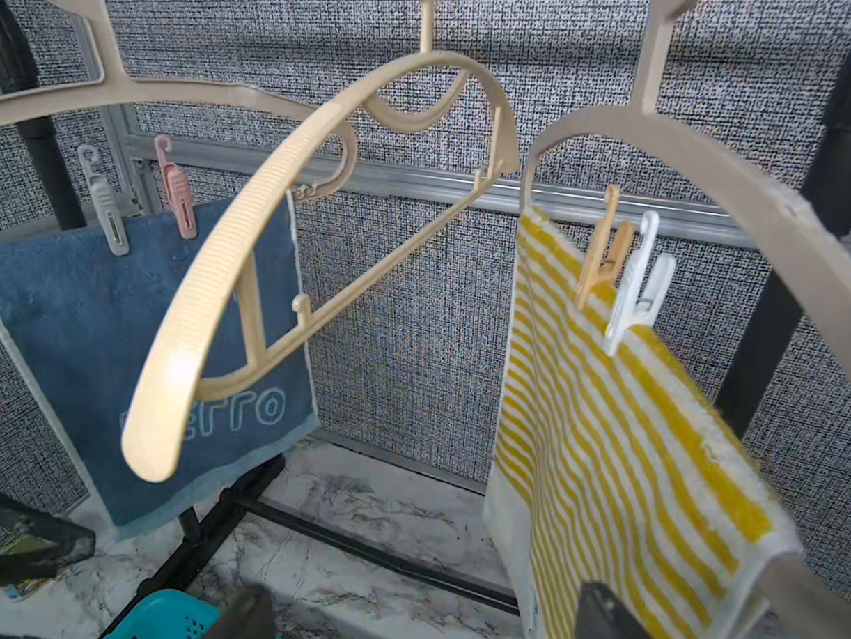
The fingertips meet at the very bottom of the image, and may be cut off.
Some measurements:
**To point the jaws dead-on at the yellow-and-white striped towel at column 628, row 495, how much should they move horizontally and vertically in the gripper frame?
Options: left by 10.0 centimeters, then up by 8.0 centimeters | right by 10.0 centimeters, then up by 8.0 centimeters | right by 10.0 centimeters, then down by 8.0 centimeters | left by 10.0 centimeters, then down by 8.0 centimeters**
right by 10.0 centimeters, then down by 8.0 centimeters

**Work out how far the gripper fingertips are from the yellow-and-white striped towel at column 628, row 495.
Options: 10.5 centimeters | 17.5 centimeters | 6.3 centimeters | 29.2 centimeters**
17.5 centimeters

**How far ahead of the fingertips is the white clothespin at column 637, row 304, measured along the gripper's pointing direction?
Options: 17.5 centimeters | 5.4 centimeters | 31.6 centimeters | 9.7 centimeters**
17.5 centimeters

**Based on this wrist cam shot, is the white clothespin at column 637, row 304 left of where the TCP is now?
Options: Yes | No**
No

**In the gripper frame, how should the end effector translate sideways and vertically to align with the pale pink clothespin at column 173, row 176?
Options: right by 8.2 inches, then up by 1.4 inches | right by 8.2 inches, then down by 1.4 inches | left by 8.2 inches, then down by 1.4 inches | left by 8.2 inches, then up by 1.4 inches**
left by 8.2 inches, then up by 1.4 inches

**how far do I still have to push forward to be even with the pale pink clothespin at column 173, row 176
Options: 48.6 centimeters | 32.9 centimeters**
32.9 centimeters

